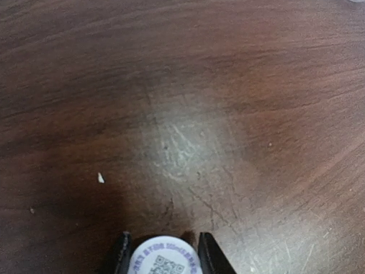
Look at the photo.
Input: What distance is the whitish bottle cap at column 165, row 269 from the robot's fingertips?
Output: 0.013 m
